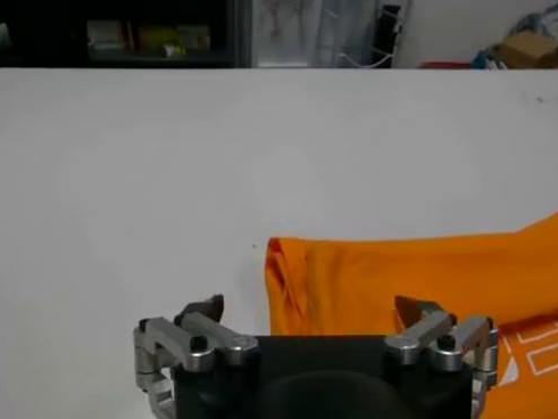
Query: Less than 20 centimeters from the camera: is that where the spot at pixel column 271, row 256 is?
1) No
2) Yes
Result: 1
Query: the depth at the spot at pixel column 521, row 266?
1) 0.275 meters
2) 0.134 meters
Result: 1
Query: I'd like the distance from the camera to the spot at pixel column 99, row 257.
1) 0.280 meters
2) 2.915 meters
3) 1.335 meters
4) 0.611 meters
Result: 1
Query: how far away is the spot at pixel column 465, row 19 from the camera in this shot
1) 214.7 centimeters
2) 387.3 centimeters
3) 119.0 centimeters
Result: 1
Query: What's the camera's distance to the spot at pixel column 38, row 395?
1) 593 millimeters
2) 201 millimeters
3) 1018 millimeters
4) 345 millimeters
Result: 2
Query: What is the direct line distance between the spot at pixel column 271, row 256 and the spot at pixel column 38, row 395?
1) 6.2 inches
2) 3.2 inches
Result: 1
